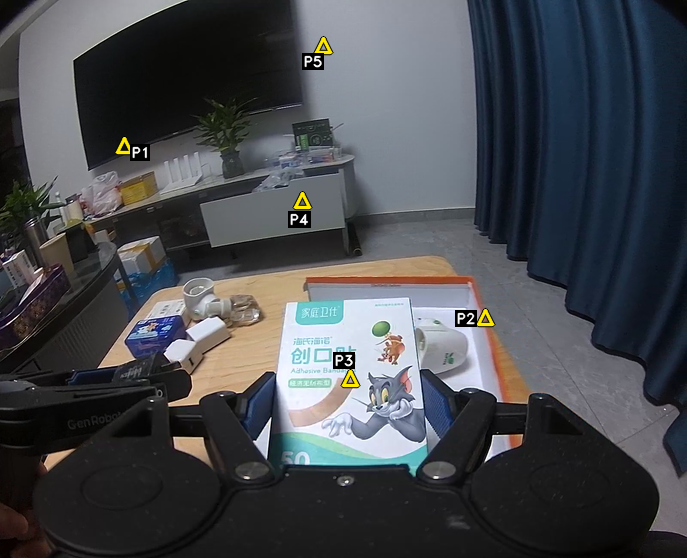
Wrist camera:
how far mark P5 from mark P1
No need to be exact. 114 cm
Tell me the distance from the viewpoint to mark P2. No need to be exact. 31 cm
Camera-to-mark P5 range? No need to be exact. 116 cm
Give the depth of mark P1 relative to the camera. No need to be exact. 124 cm
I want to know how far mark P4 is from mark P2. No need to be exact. 99 cm
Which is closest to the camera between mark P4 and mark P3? mark P3
